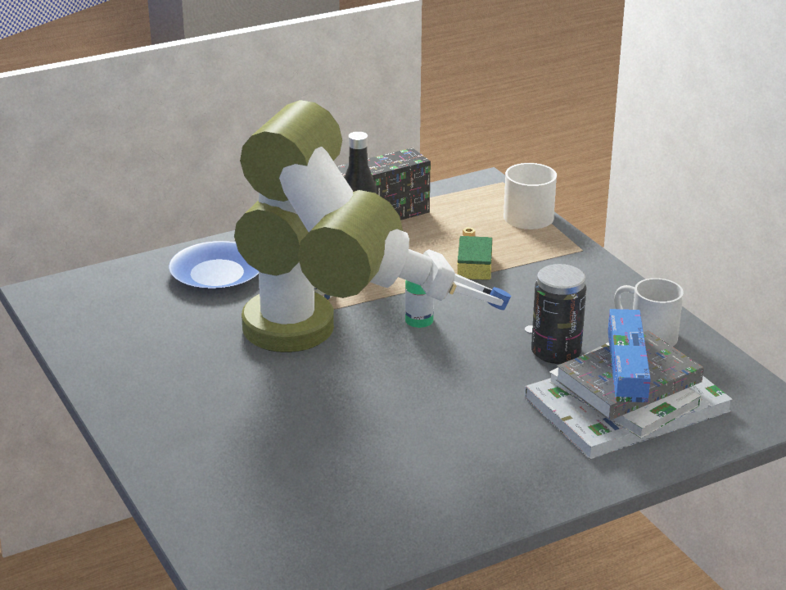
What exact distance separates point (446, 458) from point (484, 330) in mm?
339

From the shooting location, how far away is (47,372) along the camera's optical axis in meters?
2.30

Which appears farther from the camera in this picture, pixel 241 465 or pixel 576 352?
pixel 576 352

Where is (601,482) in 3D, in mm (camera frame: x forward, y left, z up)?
(2044, -283, -254)

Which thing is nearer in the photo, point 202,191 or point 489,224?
point 489,224

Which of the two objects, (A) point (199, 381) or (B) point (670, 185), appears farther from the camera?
(B) point (670, 185)

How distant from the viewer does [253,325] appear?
2317mm

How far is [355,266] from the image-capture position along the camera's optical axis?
6.742 feet

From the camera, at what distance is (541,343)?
7.481ft

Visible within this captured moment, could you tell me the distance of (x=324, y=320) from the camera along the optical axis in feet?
7.64

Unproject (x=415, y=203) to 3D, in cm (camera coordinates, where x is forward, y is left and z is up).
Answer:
(268.6, -4.0, 16.3)

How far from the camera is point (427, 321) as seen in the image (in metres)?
2.38

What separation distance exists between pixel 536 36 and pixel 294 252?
3.63 meters

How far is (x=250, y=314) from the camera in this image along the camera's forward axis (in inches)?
92.32

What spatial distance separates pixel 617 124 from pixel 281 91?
66.6cm

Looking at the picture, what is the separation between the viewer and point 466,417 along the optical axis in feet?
7.13

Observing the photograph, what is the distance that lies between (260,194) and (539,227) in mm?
623
